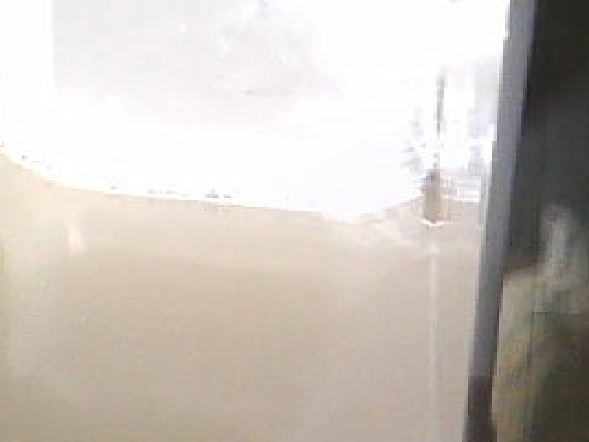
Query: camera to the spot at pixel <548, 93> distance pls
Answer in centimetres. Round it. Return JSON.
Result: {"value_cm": 63}
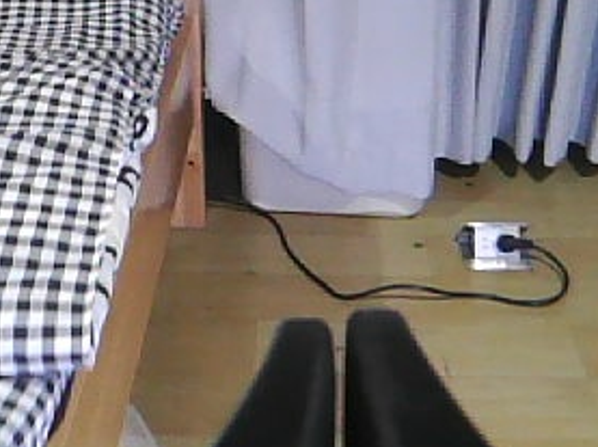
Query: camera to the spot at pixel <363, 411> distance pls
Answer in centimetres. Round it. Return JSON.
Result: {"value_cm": 10}
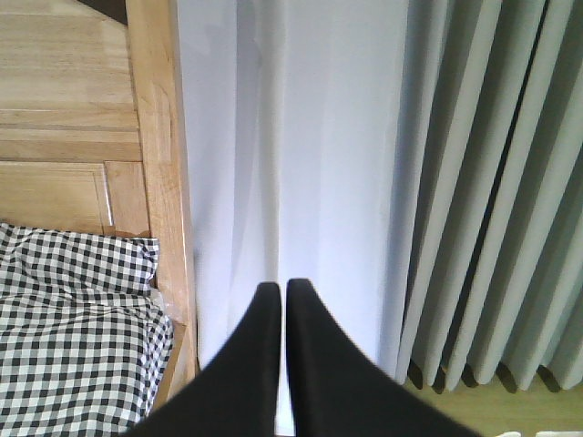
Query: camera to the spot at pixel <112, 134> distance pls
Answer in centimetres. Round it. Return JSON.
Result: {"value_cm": 74}
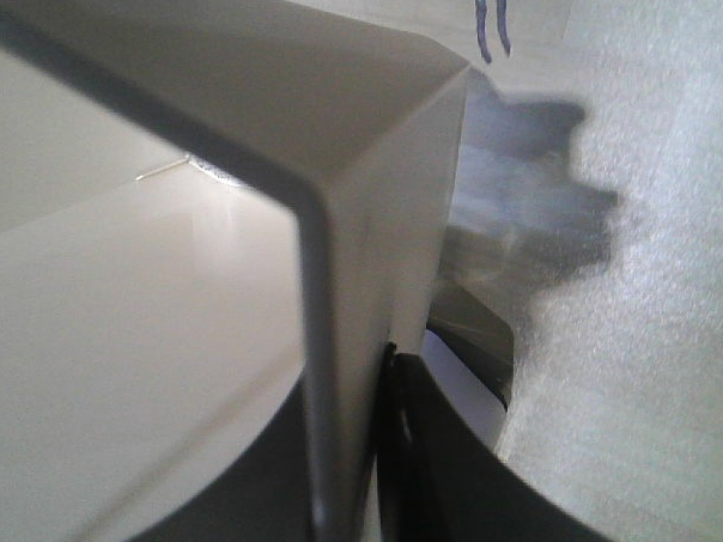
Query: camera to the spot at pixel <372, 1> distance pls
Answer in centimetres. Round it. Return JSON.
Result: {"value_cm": 63}
